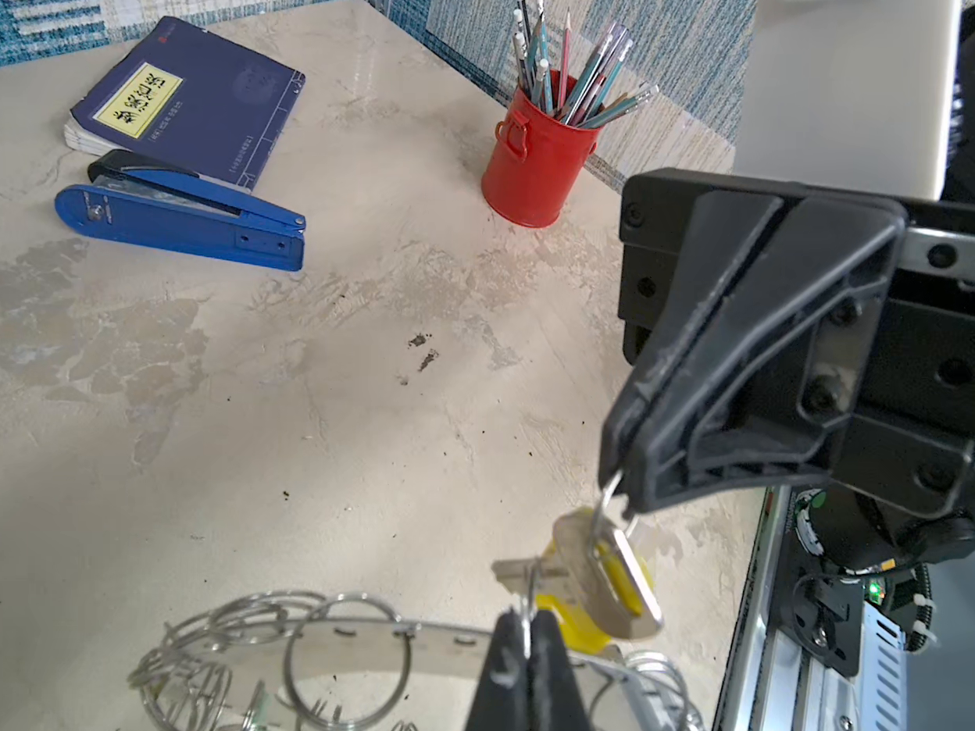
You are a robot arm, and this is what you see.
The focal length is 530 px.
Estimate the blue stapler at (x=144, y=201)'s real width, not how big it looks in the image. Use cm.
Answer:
6 cm
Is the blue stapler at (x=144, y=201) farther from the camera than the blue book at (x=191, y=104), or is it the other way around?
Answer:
The blue book
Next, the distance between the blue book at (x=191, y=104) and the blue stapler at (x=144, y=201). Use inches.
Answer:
6 in
